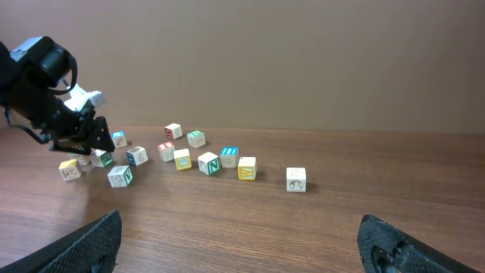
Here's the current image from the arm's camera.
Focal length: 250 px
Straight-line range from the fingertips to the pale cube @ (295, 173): 318 millimeters.
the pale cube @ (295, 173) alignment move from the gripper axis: 88 millimeters to the right and 149 millimeters down.
